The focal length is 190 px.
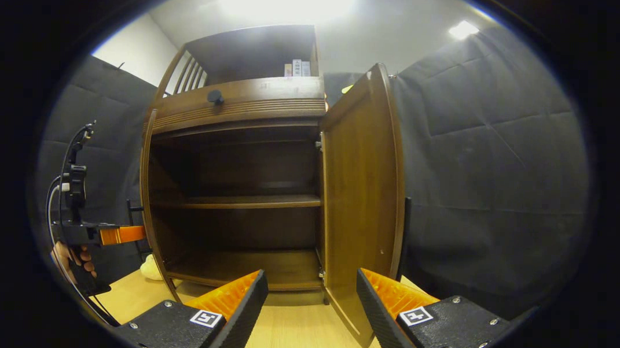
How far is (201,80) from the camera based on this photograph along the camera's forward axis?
75.6 centimetres

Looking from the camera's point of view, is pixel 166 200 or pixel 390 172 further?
pixel 166 200

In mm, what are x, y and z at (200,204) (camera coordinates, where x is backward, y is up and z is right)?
(-446, -91, -307)

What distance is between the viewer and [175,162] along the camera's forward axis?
1.909 feet

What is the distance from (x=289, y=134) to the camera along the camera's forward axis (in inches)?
22.96

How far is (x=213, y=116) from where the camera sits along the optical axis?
0.433m

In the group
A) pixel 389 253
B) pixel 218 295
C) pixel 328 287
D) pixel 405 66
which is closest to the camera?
pixel 218 295

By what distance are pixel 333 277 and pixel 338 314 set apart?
0.385 ft

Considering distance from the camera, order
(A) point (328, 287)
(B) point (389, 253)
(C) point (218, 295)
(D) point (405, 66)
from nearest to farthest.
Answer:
(C) point (218, 295) < (B) point (389, 253) < (A) point (328, 287) < (D) point (405, 66)

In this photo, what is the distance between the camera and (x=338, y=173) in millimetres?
363

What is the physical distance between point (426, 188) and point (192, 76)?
4.325ft

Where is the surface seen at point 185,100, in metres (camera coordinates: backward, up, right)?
(-0.433, 0.266, -0.376)

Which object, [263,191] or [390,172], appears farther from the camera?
[263,191]

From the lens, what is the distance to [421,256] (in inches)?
28.68

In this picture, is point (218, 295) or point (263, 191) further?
point (263, 191)

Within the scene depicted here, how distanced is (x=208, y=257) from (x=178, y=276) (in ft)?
0.686

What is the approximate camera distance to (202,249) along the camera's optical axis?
2.295ft

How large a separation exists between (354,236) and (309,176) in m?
0.523

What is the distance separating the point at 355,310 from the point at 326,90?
4.958 feet

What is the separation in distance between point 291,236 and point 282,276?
0.977 ft

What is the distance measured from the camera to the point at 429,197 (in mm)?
772

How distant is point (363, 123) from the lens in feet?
0.812

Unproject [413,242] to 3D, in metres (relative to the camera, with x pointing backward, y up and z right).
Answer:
(-0.807, -0.397, 0.545)
